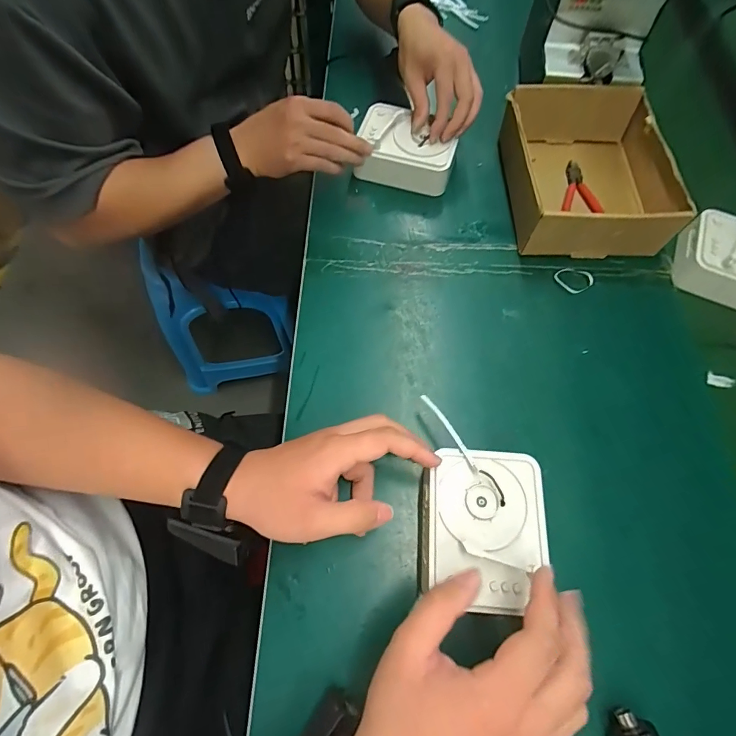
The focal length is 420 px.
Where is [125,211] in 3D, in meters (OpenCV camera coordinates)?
(-0.281, -0.181, 0.487)

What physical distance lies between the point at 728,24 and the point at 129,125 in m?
1.01

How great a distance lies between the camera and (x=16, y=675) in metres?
0.29

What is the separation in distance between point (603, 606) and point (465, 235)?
0.43m

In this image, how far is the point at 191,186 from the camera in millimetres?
495

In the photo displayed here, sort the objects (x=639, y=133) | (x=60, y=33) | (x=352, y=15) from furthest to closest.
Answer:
(x=352, y=15) > (x=639, y=133) > (x=60, y=33)

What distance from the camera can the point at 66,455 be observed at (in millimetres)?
331

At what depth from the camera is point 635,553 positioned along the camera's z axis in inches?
16.75

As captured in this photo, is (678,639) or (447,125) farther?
(447,125)

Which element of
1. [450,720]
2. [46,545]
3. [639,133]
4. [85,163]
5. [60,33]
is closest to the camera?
[450,720]

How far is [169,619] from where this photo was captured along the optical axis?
424 mm

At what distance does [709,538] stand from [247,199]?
652 millimetres

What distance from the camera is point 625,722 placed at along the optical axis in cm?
31.4

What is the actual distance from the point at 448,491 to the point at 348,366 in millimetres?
169

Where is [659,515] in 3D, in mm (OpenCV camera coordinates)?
(298, 151, 429)

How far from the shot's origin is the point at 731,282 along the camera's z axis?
0.48 metres

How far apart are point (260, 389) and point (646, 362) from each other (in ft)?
3.14

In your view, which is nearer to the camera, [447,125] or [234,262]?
[447,125]

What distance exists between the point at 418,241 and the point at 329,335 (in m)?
0.17

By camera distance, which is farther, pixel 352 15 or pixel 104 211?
pixel 352 15

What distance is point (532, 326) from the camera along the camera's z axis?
473 millimetres

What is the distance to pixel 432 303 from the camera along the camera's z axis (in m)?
0.48

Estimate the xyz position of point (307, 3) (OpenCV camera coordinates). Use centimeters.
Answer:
(-10.0, -60.0, 69.1)
